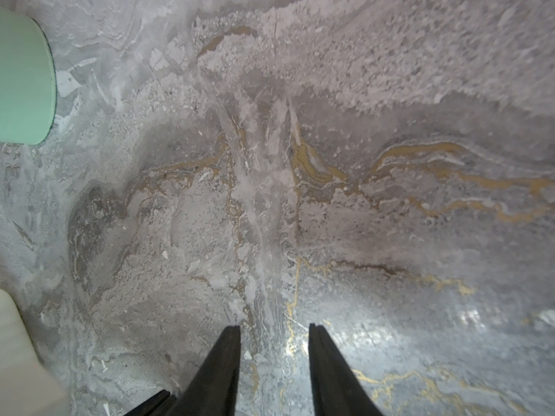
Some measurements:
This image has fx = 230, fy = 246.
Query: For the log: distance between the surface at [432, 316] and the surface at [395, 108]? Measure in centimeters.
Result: 8.6cm.
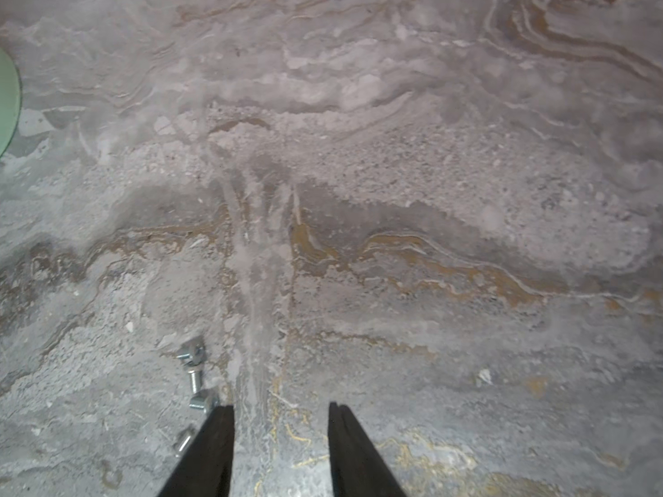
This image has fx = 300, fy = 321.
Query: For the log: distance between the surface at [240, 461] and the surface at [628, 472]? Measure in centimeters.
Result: 18.1cm.
